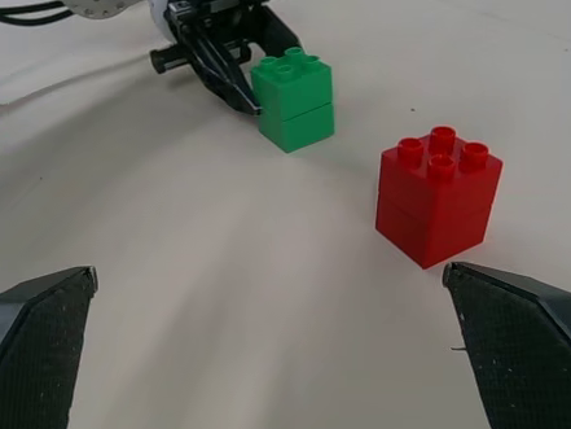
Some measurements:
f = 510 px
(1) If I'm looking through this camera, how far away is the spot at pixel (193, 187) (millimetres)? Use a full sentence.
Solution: The z-distance from the camera to the spot at pixel (193, 187) is 252 mm.
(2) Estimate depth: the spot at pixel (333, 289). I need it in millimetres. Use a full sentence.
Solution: From the viewpoint of this photo, the spot at pixel (333, 289) is 190 mm away.
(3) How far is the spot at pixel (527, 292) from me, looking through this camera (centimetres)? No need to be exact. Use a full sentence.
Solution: The spot at pixel (527, 292) lies at roughly 8 cm from the camera.
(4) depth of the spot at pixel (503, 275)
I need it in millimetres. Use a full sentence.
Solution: The distance between the lens and the spot at pixel (503, 275) is 92 mm.
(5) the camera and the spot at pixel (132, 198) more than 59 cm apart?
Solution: No
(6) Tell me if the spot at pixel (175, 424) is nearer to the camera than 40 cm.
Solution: Yes
